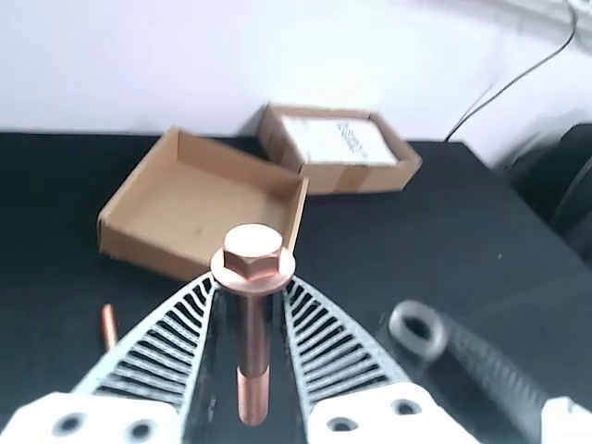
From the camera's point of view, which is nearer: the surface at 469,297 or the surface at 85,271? the surface at 85,271
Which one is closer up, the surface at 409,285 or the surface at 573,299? the surface at 409,285
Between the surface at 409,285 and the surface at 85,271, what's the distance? approximately 342mm
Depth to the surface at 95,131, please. approximately 473mm
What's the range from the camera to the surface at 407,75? approximately 624mm
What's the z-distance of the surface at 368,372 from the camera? approximately 88mm
